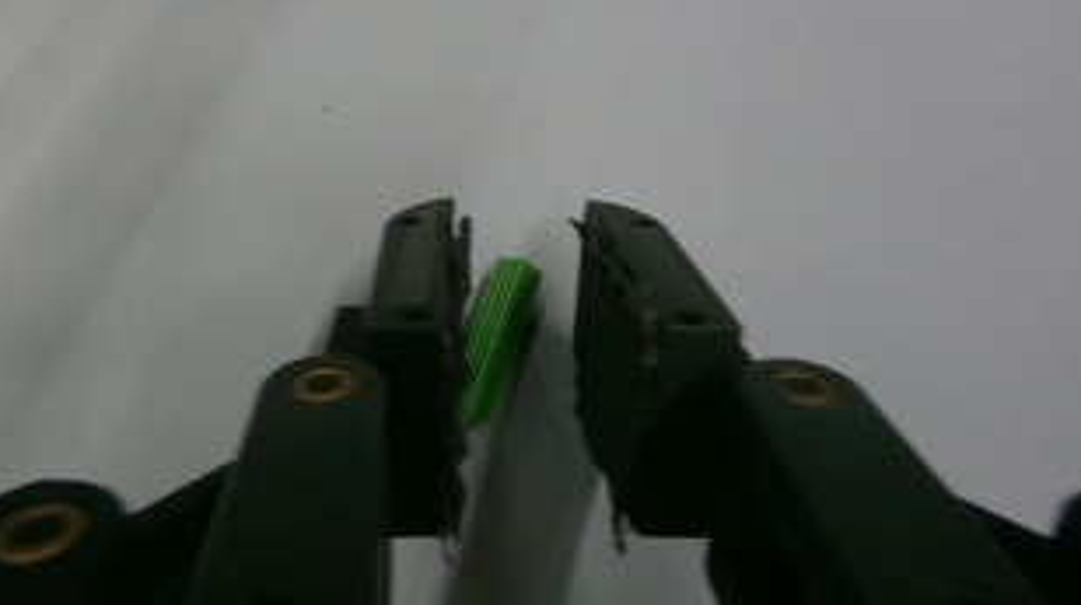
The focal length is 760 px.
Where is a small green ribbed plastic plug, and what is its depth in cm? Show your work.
Location: (502, 323)
Edges: (467, 428), (523, 259)
Apparent size = sqrt((523 - 467)^2 + (428 - 259)^2) = 178 px
Physical size: about 2.6 cm
Distance = focal length * physical size / apparent size = 760 * 2.6 / 178 = 11.1 cm
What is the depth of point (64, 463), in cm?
10.1
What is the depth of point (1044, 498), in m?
0.106
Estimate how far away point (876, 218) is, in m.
0.124
